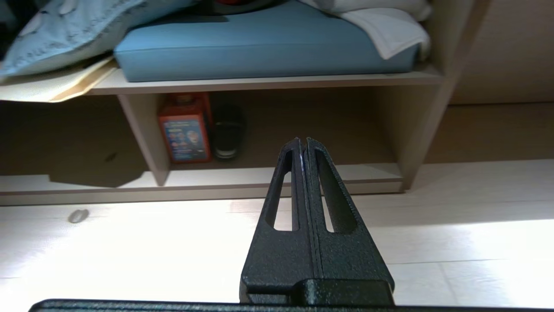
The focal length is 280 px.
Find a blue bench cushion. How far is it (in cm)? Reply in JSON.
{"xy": [283, 40], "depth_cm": 65.8}
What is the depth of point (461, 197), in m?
0.940
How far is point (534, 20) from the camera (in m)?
1.082
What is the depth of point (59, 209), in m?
0.947
